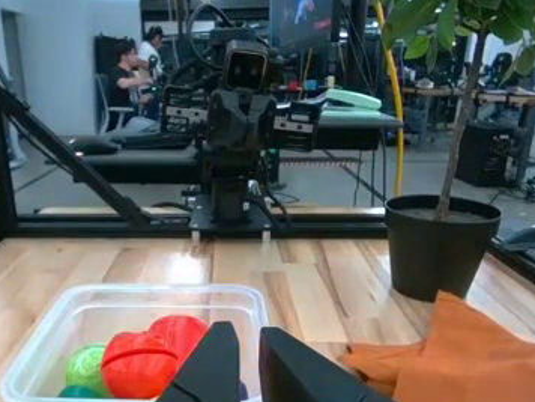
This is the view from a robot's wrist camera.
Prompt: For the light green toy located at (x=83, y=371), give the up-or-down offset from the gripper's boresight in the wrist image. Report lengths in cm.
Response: 13.9 centimetres down

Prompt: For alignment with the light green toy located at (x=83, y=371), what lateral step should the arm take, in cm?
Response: 9.2 centimetres to the left

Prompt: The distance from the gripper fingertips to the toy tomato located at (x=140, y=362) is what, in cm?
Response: ~22.5 centimetres

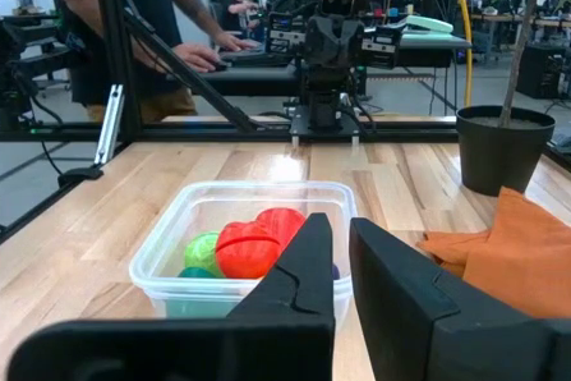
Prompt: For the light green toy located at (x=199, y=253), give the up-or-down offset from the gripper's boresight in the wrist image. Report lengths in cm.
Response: 13.9 centimetres down

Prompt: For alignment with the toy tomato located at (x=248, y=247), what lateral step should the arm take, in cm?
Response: 4.8 centimetres to the left

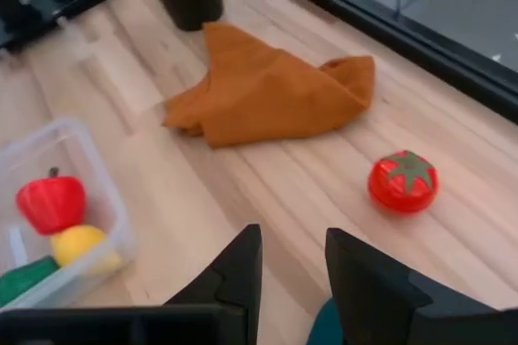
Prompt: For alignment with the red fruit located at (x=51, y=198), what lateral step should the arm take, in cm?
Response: 20.7 centimetres to the left

